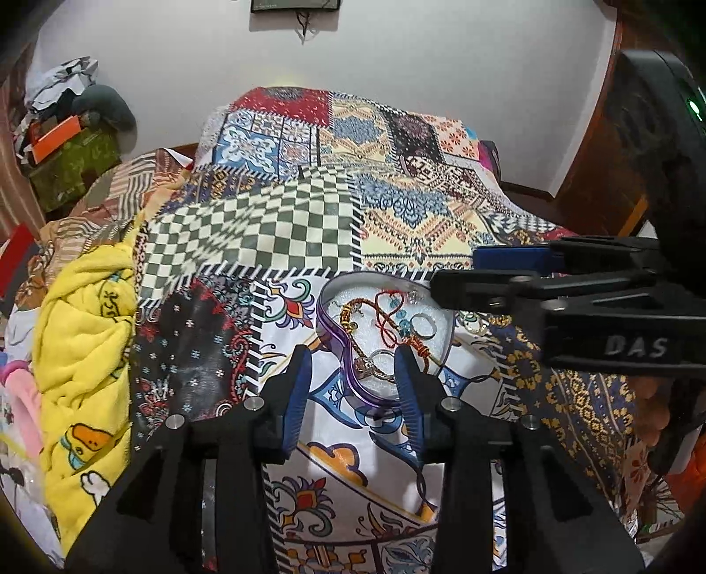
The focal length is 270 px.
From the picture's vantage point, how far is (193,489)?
4.7 centimetres

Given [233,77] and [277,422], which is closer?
[277,422]

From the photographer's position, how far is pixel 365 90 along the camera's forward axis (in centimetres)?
113.1

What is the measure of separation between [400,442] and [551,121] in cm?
215.9

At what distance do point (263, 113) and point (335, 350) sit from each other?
1.804 ft

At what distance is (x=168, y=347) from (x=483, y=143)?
1.748m

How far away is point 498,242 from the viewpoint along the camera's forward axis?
286 millimetres

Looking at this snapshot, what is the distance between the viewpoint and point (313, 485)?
12.6 cm

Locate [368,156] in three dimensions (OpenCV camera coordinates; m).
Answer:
(0.031, -0.275, 0.536)

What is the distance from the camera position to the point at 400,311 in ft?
0.644

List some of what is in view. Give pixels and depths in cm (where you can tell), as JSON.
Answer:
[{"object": "yellow cartoon-print blanket", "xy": [84, 345]}, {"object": "patchwork bedspread", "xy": [283, 230], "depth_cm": 23.0}, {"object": "heart-shaped jewelry box", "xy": [336, 327], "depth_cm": 17.6}, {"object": "silver ring", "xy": [426, 326]}]

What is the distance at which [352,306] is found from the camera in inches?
7.52

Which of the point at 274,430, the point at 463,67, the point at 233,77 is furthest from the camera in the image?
the point at 463,67

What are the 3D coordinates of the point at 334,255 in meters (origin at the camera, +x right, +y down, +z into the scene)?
(-0.018, -0.026, 0.244)

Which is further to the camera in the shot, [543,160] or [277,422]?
[543,160]

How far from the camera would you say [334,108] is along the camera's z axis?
58.9cm

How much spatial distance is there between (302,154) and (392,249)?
37.3 centimetres

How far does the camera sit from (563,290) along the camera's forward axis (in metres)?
0.070
